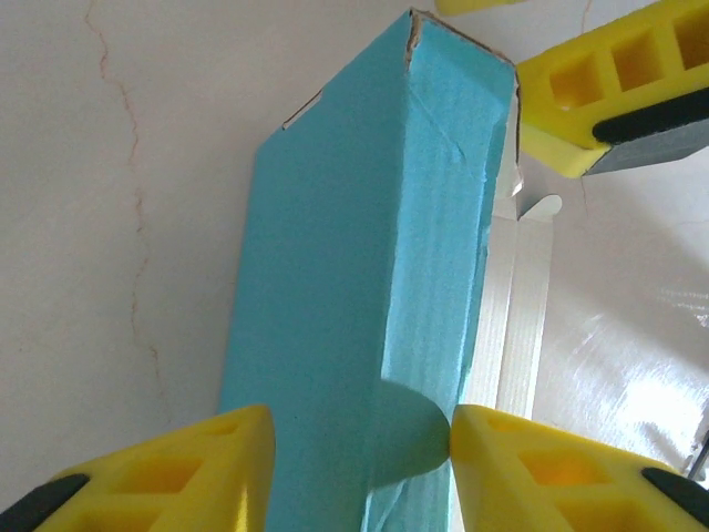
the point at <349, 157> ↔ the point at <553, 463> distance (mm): 73
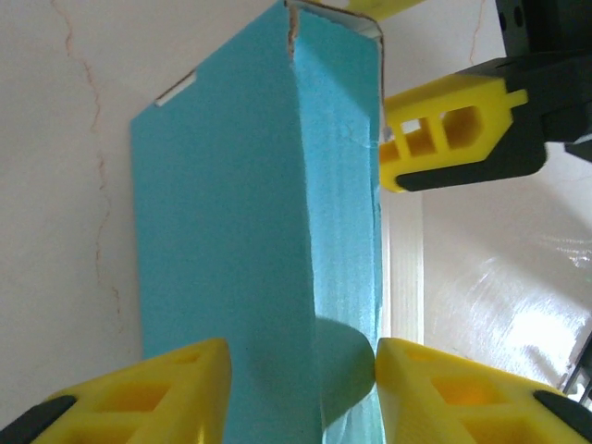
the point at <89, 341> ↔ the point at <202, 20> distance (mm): 173
